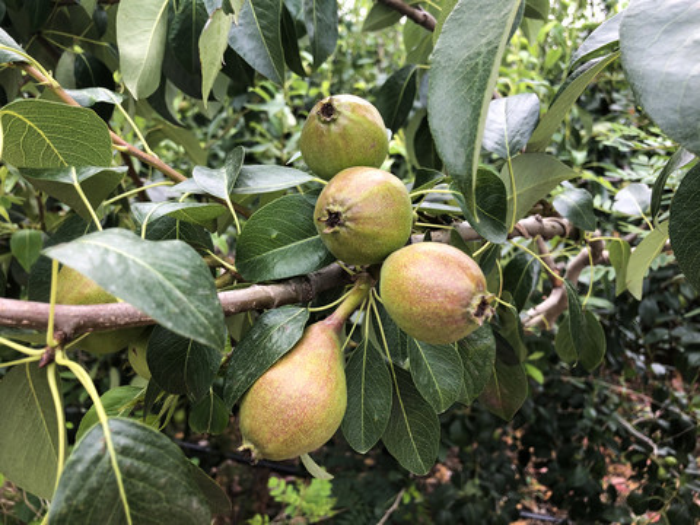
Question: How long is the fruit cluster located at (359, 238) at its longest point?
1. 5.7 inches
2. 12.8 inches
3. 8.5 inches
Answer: 1. 5.7 inches

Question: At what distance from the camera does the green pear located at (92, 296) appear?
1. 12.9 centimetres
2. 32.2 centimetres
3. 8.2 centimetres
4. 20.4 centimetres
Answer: 2. 32.2 centimetres

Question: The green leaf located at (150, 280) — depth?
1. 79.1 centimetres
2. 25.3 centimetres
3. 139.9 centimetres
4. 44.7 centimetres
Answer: 2. 25.3 centimetres

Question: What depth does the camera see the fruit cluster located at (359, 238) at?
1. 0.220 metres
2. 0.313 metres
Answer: 2. 0.313 metres

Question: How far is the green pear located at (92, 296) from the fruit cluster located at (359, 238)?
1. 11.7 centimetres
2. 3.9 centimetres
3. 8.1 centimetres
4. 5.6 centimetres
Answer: 1. 11.7 centimetres

